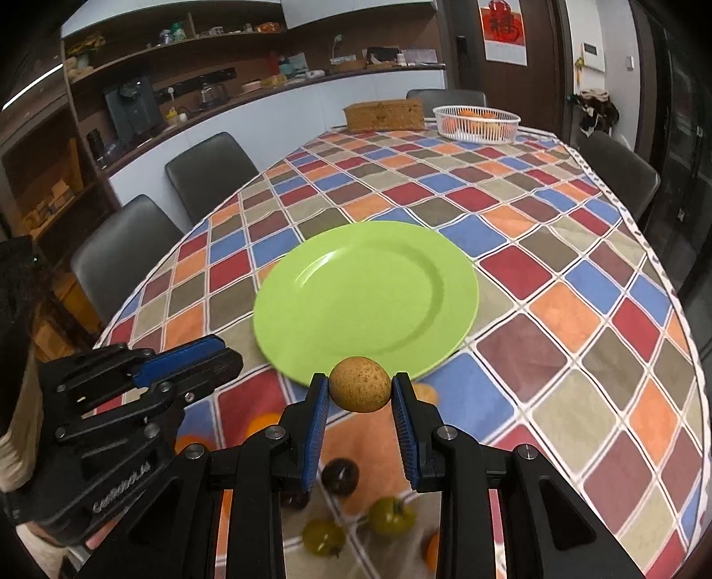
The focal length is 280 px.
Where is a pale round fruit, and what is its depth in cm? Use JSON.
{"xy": [359, 385], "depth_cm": 10.8}
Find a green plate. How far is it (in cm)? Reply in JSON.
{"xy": [386, 292], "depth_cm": 26.1}
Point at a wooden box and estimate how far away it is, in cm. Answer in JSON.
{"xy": [404, 113], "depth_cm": 67.4}
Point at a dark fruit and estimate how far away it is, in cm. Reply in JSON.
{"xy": [339, 475], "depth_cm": 14.4}
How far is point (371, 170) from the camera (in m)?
0.496
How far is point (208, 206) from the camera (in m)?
0.872
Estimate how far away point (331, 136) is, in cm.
79.3
